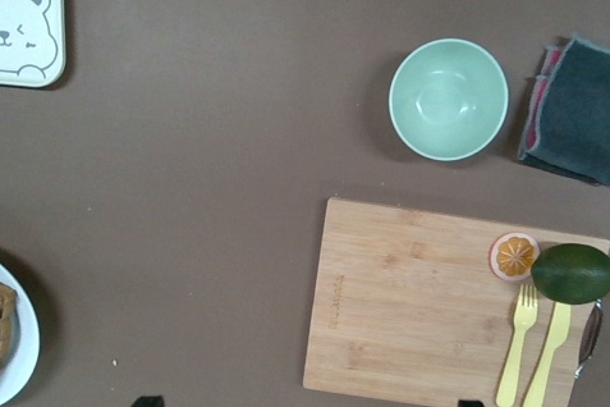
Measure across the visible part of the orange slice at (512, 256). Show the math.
True size ≈ 5.7 cm
Endpoints: (503, 279), (522, 233)
Apparent size = √((522 − 503)² + (279 − 233)²) = 50 px
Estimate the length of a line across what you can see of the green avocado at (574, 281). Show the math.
True size ≈ 6.3 cm
Endpoints: (574, 243), (574, 303)
Apparent size = 303 − 243 = 60 px
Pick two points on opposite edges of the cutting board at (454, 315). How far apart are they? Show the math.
True size ≈ 23.5 cm
Endpoints: (441, 406), (469, 219)
Apparent size = √((469 − 441)² + (406 − 219)²) = 189 px
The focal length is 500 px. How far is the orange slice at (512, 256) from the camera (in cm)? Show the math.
Depth = focal length × true size / apparent size = 500 × 5.7 / 50 = 57.0 cm
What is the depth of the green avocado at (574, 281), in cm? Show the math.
Depth = focal length × true size / apparent size = 500 × 6.3 / 60 = 52.5 cm
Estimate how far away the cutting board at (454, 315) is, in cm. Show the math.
Depth = focal length × true size / apparent size = 500 × 23.5 / 189 = 62.2 cm
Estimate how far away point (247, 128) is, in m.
0.558
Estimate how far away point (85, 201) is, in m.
0.579
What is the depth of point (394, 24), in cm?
53.3
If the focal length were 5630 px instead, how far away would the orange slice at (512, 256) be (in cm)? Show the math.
Depth = focal length × true size / apparent size = 5630 × 5.7 / 50 = 641.8 cm
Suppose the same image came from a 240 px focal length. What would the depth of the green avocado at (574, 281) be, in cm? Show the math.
Depth = focal length × true size / apparent size = 240 × 6.3 / 60 = 25.2 cm
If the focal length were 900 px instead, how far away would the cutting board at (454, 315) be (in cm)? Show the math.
Depth = focal length × true size / apparent size = 900 × 23.5 / 189 = 111.9 cm
